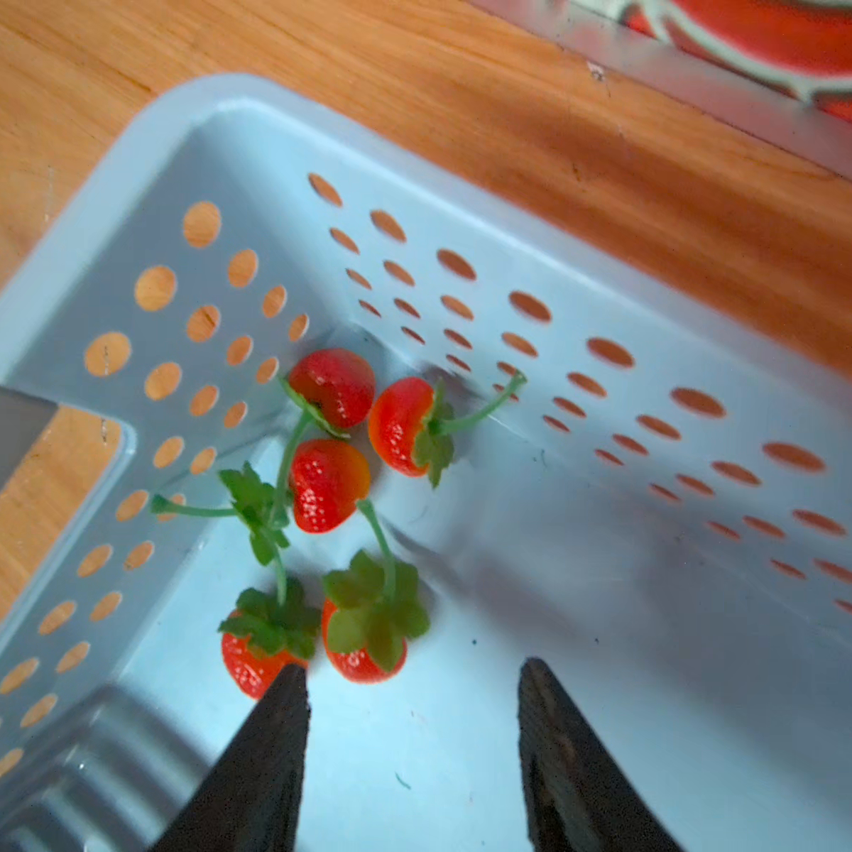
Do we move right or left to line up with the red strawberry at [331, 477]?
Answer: left
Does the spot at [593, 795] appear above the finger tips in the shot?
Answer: no
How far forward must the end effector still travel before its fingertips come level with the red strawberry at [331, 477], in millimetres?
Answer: approximately 50 mm
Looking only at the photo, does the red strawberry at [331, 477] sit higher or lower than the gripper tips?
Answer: higher
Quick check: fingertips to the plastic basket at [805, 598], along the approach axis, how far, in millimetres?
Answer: approximately 25 mm
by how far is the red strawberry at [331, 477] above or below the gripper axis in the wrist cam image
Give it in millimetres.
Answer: up by 14 mm
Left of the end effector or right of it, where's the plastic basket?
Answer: right
